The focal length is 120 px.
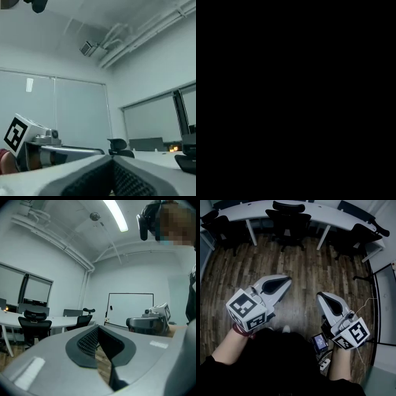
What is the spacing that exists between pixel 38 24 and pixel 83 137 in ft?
8.736

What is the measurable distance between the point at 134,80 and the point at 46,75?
1.803 metres

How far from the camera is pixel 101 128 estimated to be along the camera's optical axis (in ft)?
8.232

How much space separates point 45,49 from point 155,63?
2252 mm

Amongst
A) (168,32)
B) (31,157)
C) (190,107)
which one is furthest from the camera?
(168,32)

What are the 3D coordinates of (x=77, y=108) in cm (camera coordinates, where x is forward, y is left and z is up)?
(236.9, 40.9, -20.4)

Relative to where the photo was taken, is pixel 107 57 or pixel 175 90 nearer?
pixel 175 90

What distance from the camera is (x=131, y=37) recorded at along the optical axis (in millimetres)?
2028

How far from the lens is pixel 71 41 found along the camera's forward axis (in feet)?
8.878

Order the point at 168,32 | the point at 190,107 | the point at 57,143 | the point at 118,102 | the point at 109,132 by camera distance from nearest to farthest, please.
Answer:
the point at 57,143
the point at 190,107
the point at 168,32
the point at 109,132
the point at 118,102

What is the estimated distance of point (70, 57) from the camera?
2.603 m

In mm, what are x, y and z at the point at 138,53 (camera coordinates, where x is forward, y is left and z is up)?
(2419, -886, 996)

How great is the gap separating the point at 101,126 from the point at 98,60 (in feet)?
5.399

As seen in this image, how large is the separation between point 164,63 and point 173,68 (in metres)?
0.213

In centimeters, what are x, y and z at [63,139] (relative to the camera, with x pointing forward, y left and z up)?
(205.3, 62.6, -74.1)

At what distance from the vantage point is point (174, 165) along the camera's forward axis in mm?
1102

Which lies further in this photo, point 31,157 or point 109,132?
point 109,132

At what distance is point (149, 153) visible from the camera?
72.29 inches

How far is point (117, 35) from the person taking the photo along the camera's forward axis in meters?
2.340

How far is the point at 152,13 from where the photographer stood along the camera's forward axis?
2.101 metres

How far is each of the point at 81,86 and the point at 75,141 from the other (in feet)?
3.653

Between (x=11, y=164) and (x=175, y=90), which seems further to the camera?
(x=175, y=90)

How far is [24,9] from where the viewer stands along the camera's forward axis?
7.173 feet
